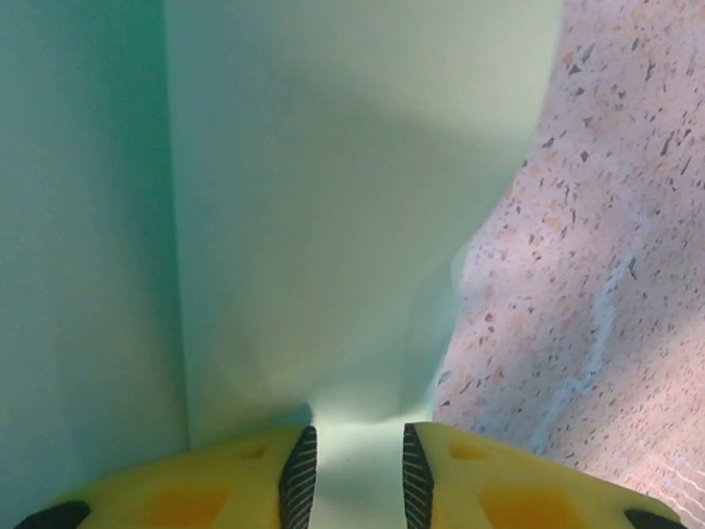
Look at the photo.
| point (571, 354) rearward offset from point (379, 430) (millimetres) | 39 |
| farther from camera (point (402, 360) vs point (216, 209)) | point (402, 360) |
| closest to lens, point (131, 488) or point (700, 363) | point (131, 488) |
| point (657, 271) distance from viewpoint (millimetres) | 157 |
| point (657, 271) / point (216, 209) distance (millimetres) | 139 |
